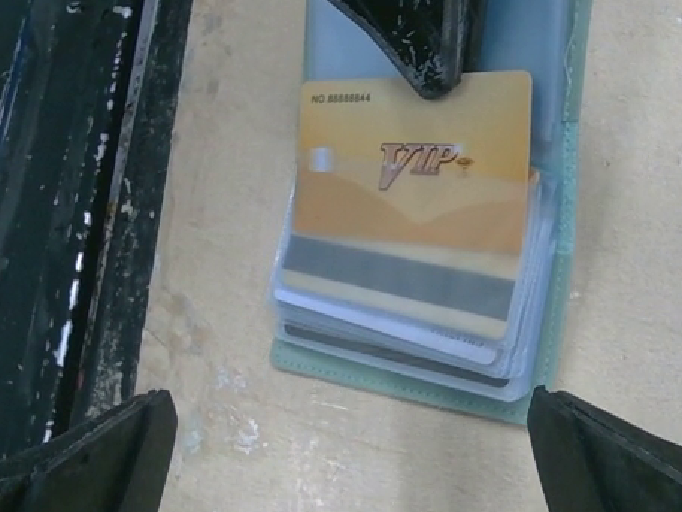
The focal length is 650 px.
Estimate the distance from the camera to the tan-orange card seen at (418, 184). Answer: Approx. 8.2 inches.
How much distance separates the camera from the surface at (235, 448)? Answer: Approx. 9.7 inches.
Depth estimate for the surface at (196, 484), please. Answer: Approx. 9.7 inches.
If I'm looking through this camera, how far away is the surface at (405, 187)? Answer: Approx. 8.3 inches.
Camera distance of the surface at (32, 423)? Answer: Approx. 10.8 inches.
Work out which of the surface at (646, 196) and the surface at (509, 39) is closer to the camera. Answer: The surface at (509, 39).
